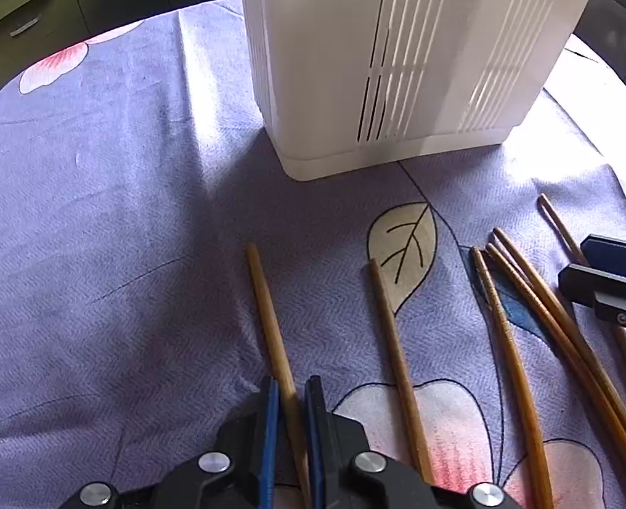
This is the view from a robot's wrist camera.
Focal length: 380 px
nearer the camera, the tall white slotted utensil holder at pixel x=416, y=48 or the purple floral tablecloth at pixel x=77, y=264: tall white slotted utensil holder
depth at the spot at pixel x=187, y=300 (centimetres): 13.9
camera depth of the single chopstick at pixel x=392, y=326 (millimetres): 136
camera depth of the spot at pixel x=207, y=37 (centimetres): 23.2
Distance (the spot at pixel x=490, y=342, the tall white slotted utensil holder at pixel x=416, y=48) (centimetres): 11.3
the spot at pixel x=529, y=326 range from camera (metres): 0.140
